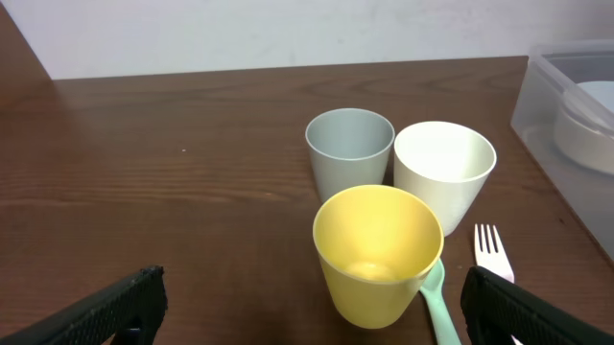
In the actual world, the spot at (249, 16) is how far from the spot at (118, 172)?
Approx. 33.5 centimetres
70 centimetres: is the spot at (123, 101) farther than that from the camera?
No
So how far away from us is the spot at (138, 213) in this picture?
Approx. 32.4 centimetres
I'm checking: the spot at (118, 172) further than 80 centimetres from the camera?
No
